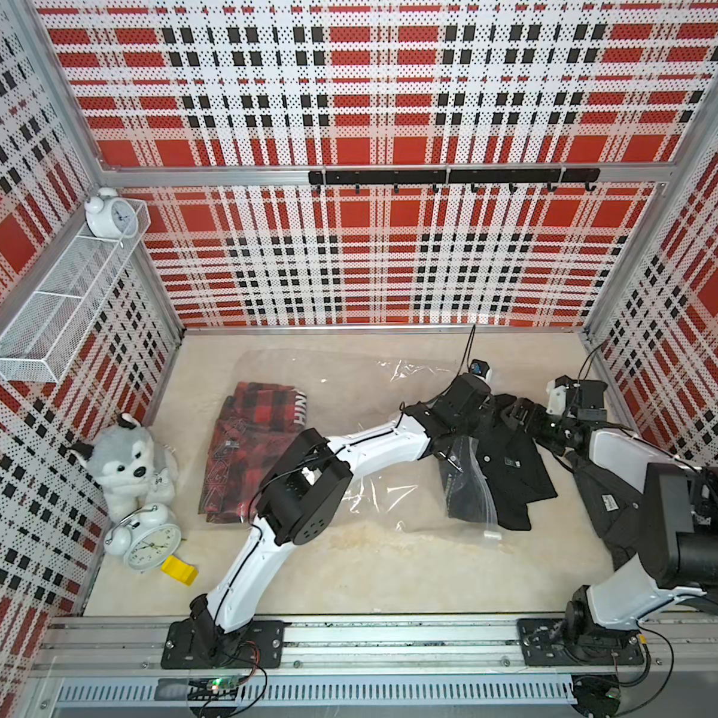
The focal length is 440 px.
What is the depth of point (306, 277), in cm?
116.9
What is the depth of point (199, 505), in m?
0.893
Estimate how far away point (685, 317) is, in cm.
92.4
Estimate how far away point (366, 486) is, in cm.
88.8
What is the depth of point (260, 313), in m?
1.261
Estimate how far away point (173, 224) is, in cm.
102.2
